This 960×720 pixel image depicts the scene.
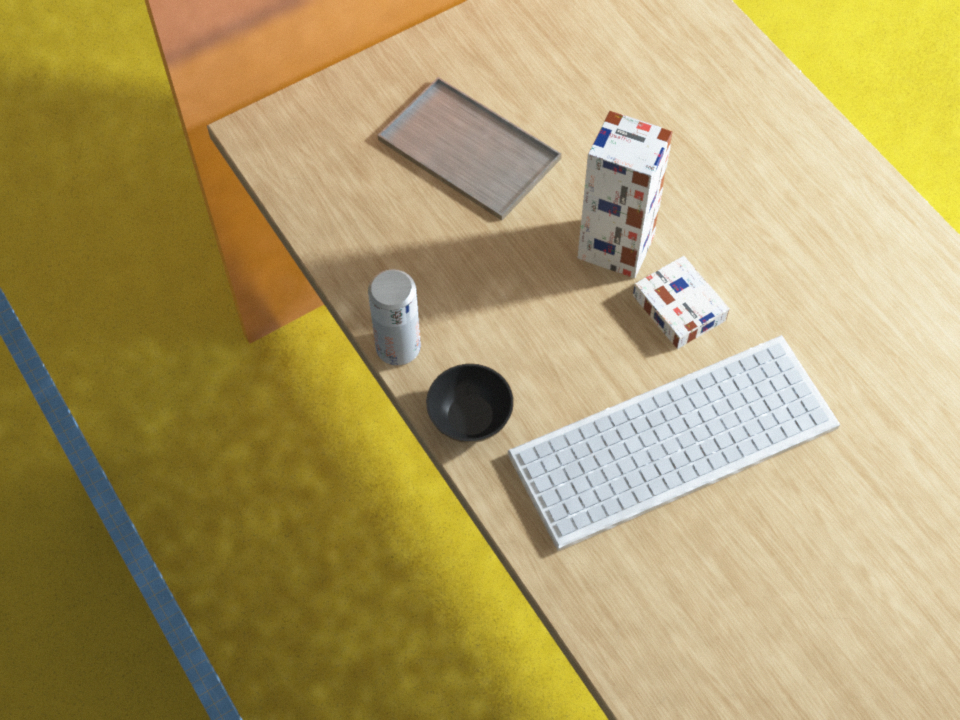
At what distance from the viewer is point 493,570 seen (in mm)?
2258

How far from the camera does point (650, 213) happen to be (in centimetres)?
165.6

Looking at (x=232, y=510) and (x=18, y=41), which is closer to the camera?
(x=232, y=510)

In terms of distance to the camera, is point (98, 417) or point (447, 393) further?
point (98, 417)

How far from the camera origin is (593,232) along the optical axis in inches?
66.57

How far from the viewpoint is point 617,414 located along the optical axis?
5.340 ft

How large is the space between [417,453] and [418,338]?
2.375 ft

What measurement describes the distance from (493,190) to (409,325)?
0.277 m

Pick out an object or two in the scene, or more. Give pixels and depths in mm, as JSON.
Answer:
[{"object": "can", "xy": [394, 317], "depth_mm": 1580}, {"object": "box", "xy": [622, 193], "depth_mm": 1603}]

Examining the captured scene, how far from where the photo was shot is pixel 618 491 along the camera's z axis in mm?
1581

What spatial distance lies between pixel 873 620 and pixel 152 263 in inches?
59.18

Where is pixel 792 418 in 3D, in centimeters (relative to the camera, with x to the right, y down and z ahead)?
(35.7, 6.7, 162.7)

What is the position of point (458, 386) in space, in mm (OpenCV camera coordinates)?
(-25, 31, 1652)

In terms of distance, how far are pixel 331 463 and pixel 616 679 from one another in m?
0.955

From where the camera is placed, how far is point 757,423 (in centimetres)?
162.1

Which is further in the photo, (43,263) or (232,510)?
(43,263)

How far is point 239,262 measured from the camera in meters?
2.260

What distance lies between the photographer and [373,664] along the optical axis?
7.169 feet
